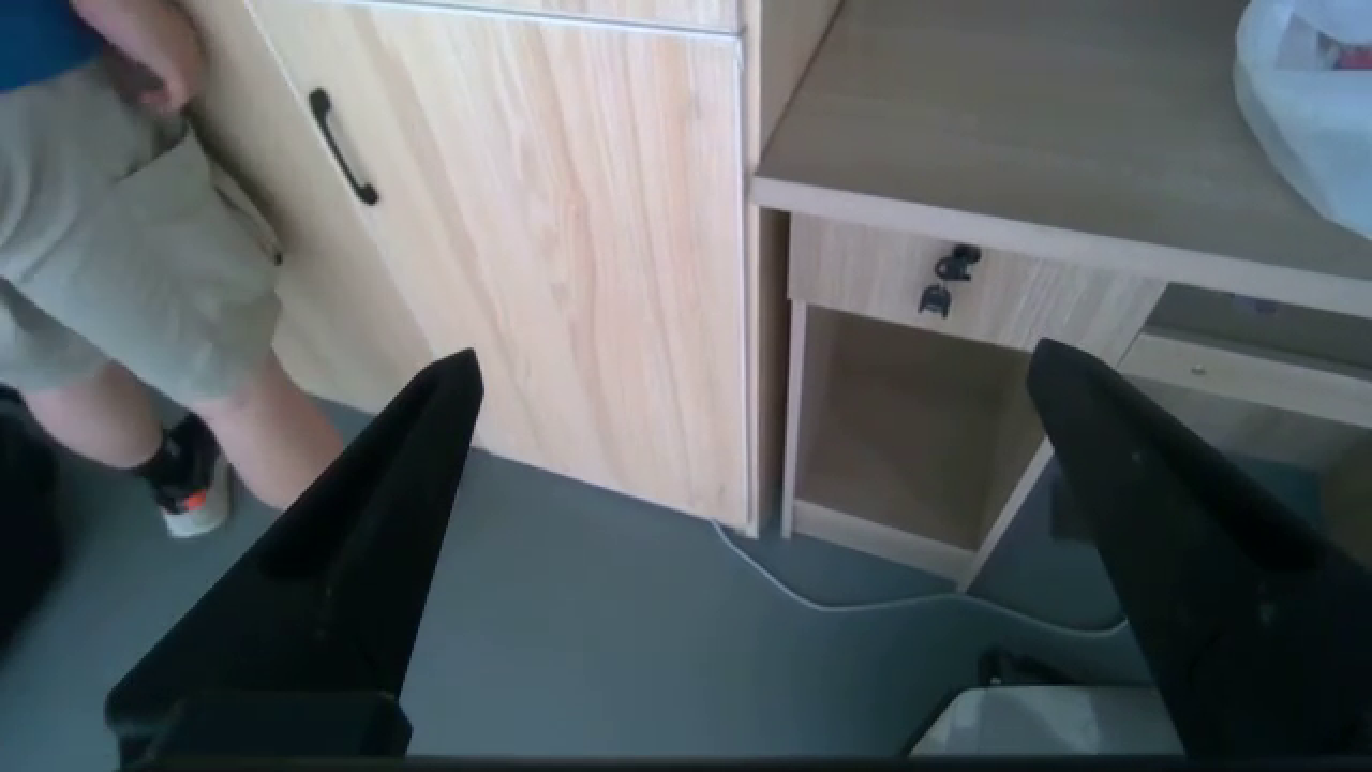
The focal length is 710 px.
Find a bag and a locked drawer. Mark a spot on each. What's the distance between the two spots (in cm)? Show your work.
Bag: at (1302, 76), depth ≈ 47.2 cm
Locked drawer: at (974, 292), depth ≈ 58.0 cm
Offset in the image plane ≈ 22.0 cm
Depth offset = 58.0 − 47.2 = 10.8 cm
Distance = √(offset in the image plane² + depth offset²) = √(22.0² + 10.8²) = 24.5 cm
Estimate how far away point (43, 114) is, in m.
0.576
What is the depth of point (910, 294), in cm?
60.2
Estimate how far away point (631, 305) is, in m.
0.728
